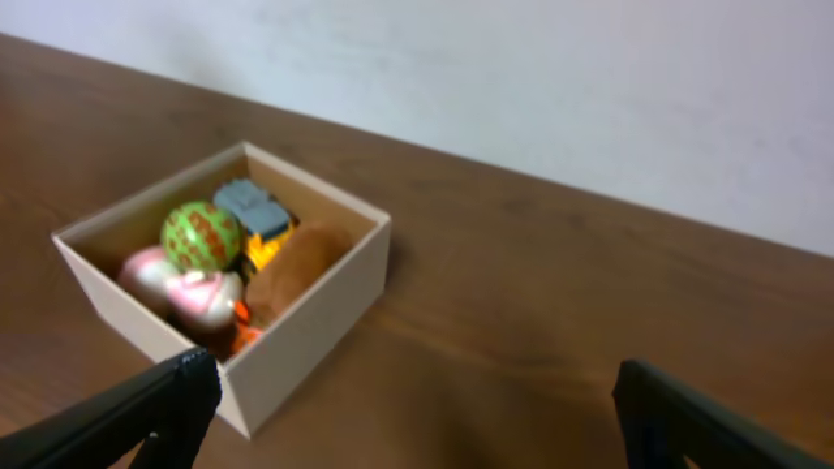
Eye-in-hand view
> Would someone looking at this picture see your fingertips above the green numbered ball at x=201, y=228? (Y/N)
N.
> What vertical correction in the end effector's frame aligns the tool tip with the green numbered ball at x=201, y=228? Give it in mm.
74 down
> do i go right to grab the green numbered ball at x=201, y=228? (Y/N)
N.
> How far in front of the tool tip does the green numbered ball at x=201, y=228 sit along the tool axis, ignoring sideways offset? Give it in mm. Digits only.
254
